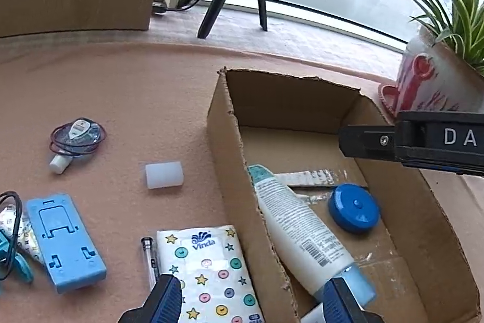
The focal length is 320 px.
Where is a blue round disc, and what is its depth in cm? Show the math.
Position in the image: (353, 208)
Edges: (333, 189), (372, 228)
Size in pixels = √((372 - 333)² + (228 - 189)²) = 55 px
Physical size ≈ 5.1 cm
Depth = focal length · physical size / size in pixels = 320 · 5.1 / 55 = 29.7 cm
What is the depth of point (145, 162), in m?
0.259
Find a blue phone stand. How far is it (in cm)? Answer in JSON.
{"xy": [62, 242], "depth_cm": 18.1}
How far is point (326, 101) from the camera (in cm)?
32.4
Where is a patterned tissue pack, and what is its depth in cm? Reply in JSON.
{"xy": [211, 285], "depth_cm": 18.4}
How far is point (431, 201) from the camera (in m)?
0.255
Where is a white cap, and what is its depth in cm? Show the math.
Position in the image: (163, 175)
Edges: (145, 177), (183, 173)
Size in pixels = √((183 - 145)² + (177 - 173)²) = 38 px
Physical size ≈ 3.1 cm
Depth = focal length · physical size / size in pixels = 320 · 3.1 / 38 = 26.1 cm
